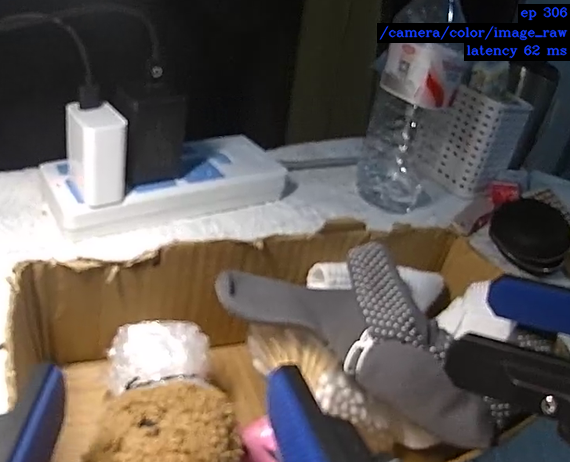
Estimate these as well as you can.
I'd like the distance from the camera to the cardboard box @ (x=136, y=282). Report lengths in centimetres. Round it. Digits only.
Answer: 21
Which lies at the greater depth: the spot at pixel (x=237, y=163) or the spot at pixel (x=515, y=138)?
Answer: spot at pixel (x=515, y=138)
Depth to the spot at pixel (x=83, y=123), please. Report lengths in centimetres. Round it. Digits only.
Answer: 27
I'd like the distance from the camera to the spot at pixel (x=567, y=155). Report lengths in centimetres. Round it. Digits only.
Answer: 188
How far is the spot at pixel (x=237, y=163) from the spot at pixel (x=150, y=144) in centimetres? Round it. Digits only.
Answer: 9
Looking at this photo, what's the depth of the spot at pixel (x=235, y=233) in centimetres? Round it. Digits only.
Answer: 35
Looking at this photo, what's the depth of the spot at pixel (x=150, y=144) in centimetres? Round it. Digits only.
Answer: 31
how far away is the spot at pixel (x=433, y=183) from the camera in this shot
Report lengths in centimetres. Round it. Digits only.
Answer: 51
